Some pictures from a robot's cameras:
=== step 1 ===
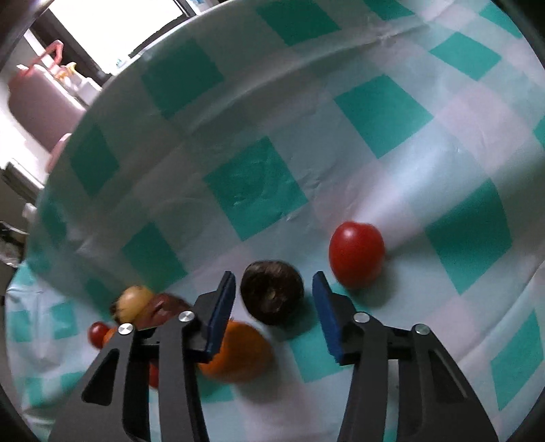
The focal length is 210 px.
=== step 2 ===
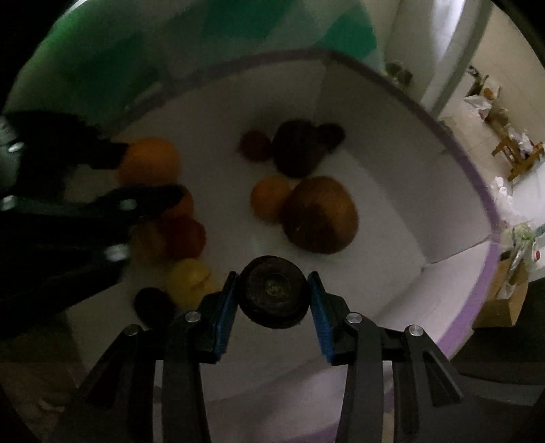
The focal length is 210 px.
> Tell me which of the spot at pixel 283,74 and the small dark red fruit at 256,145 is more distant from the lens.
the small dark red fruit at 256,145
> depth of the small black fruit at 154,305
6.3 inches
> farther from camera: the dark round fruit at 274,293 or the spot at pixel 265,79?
the spot at pixel 265,79
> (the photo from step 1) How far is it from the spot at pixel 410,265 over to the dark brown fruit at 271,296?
3.5 inches
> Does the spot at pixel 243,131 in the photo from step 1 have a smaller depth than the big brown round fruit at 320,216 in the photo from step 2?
yes
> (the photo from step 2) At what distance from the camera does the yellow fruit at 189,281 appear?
6.4 inches
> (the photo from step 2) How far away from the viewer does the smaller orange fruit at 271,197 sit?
7.7 inches
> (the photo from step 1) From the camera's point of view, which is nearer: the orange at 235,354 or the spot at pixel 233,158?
the orange at 235,354
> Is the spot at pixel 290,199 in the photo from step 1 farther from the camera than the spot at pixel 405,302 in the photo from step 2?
no
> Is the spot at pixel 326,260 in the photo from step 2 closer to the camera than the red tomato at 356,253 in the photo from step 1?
no
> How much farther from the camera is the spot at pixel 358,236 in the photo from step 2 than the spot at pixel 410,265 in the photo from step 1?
4.0 inches
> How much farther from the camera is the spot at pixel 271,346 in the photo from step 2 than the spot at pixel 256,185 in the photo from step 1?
1.2 inches
